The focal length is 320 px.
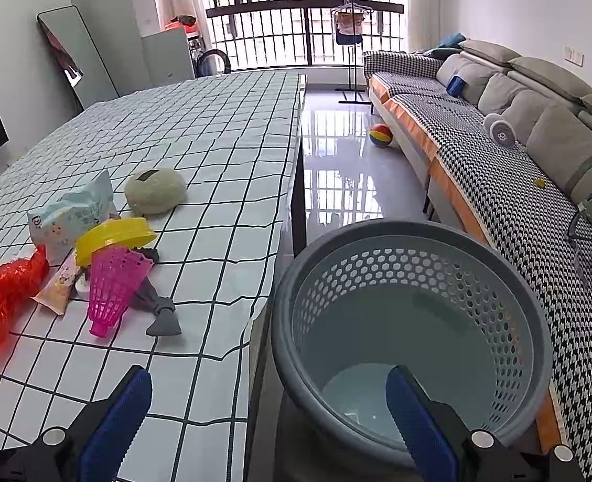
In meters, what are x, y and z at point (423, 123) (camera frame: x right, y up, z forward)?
(0.610, 0.576, 1.385)

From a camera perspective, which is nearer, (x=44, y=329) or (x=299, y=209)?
(x=44, y=329)

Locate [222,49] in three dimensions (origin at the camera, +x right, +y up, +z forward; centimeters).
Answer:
(-83.6, 242.6, 343.2)

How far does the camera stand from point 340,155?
7.000 ft

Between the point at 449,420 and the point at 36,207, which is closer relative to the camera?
the point at 449,420

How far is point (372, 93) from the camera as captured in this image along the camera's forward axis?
2.457m

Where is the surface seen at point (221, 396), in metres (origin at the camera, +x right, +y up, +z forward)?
(-0.044, -0.091, 0.171)

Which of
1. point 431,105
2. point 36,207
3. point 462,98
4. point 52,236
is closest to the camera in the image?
point 52,236

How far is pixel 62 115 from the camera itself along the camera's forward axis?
165.9 centimetres

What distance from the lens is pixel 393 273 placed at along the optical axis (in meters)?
0.388

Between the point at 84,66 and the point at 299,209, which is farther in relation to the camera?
the point at 84,66

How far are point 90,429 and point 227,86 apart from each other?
3.011 feet

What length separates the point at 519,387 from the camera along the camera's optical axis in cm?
21.9

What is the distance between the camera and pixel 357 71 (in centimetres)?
341.4

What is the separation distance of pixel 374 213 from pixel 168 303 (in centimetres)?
148.4

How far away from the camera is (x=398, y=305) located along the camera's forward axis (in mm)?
408

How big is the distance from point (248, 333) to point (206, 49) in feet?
12.595

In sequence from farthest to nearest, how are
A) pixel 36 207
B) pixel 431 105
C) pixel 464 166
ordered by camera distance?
pixel 431 105, pixel 464 166, pixel 36 207

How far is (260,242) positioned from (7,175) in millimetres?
814

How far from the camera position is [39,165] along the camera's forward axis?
57.6cm

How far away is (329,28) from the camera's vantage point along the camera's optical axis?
329.7 centimetres

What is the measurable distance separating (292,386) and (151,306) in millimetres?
124

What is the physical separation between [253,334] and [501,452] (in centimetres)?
16.0
